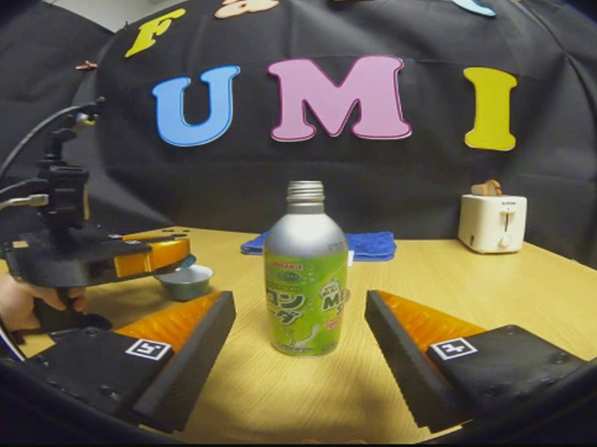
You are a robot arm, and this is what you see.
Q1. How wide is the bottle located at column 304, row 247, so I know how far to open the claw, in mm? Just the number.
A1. 57

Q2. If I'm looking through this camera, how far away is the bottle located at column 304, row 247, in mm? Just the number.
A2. 163

